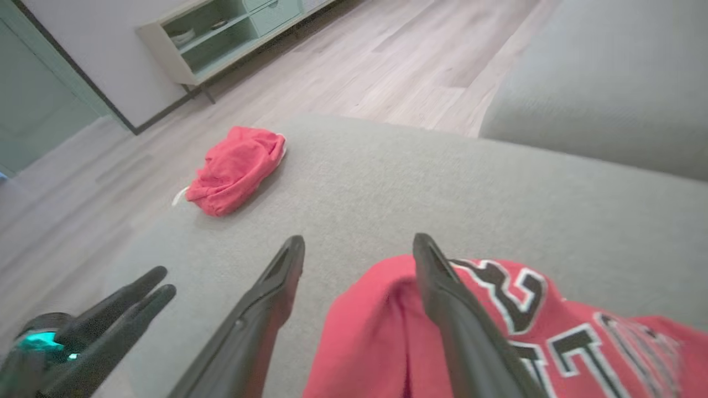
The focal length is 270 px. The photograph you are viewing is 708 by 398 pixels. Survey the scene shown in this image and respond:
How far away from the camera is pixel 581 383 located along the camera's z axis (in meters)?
0.135

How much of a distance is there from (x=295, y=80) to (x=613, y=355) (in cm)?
189.2

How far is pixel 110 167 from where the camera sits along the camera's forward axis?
65.33 inches

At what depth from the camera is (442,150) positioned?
36.3cm

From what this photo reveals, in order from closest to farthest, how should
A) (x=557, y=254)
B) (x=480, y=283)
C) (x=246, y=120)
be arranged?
(x=480, y=283) < (x=557, y=254) < (x=246, y=120)

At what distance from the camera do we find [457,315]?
0.073m

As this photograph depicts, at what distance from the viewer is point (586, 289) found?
205 millimetres

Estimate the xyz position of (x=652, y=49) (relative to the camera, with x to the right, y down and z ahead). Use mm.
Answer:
(476, -275, 401)

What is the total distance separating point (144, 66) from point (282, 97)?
1.021 metres

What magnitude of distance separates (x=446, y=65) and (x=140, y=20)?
1.888 m

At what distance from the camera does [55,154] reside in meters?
2.215

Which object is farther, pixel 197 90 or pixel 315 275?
pixel 197 90

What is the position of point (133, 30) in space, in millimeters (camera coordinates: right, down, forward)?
(-1379, -1198, 1628)

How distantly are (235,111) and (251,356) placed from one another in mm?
1849

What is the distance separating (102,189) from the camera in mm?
1505

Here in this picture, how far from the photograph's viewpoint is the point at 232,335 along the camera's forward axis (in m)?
0.066

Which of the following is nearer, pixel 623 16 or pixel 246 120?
pixel 623 16
